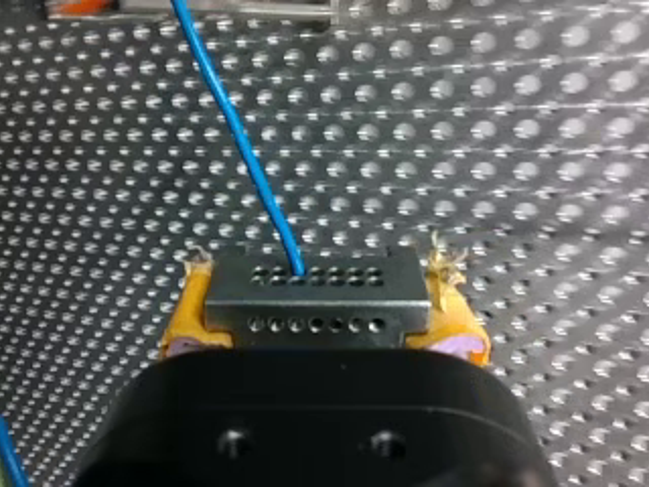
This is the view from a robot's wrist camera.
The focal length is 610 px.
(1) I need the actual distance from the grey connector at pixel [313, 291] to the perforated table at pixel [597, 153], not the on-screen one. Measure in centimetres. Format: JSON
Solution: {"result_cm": 21.4}
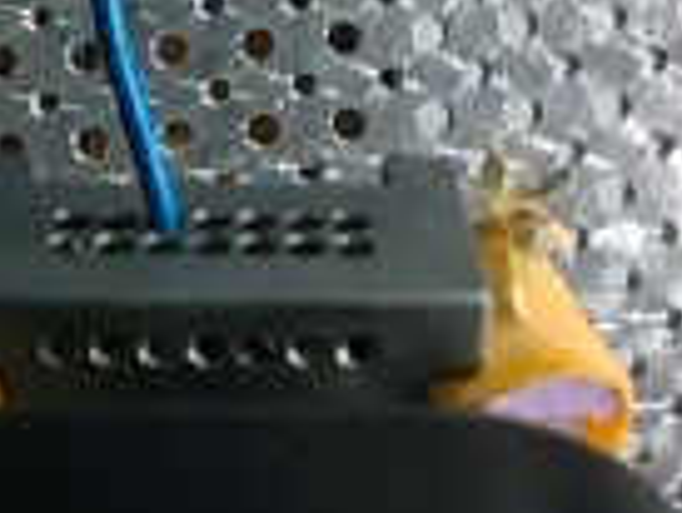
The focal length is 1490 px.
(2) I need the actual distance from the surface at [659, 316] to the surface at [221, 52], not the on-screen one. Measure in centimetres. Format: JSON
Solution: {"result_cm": 11.8}
